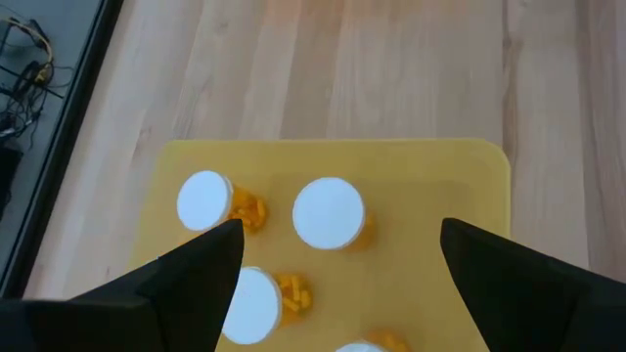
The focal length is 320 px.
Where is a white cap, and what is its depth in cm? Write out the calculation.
Pixel: (329, 208)
Edge pixels: (292, 213), (364, 213)
Size in pixels = 364 - 292 = 72 px
Actual size ≈ 4.5 cm
Depth = focal length × actual size / size in pixels = 320 × 4.5 / 72 = 20.0 cm
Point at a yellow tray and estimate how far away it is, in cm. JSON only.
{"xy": [424, 181], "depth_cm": 24.2}
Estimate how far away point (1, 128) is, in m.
2.041
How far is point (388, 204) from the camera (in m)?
0.247
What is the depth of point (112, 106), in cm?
40.1
